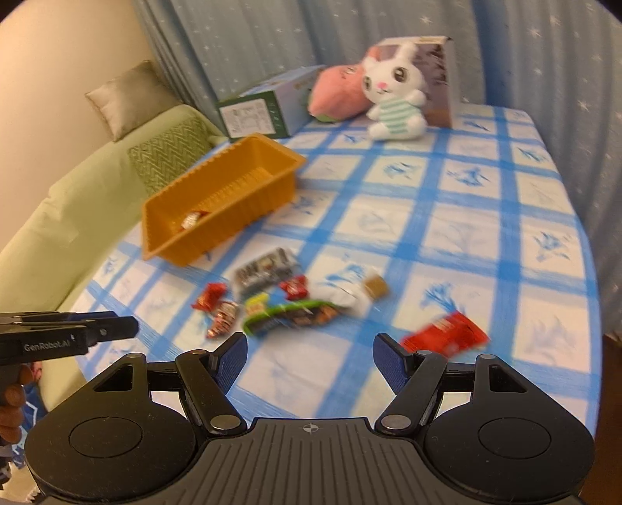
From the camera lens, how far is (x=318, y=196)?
0.44m

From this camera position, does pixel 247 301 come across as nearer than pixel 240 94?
Yes

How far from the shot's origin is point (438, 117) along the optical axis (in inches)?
19.04

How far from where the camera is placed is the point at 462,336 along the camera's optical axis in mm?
218

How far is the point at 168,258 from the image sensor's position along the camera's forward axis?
0.39 m

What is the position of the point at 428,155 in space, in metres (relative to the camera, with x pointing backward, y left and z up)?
(-0.434, -0.197, 0.189)

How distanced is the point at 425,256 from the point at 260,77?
1.14 m

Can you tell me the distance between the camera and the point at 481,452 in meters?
0.04

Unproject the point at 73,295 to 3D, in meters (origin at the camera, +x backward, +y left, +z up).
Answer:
(-1.147, 1.242, -0.138)

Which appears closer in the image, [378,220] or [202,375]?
[202,375]

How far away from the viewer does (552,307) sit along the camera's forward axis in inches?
8.43

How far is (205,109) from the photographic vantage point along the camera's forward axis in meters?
1.39

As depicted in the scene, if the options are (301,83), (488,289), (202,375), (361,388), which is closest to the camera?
(202,375)

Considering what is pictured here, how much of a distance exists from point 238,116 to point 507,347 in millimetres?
722

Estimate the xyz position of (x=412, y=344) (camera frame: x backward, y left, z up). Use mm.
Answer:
(-233, -87, -65)

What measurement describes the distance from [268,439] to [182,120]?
1.63 m

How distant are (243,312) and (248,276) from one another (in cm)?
4.4

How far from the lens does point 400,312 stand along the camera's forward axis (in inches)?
10.78

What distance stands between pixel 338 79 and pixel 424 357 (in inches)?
25.63

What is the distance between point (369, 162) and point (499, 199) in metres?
0.23

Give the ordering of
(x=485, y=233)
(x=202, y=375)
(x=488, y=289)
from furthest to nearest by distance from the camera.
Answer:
1. (x=485, y=233)
2. (x=488, y=289)
3. (x=202, y=375)

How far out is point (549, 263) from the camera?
0.24m

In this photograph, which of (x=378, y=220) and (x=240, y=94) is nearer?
(x=378, y=220)
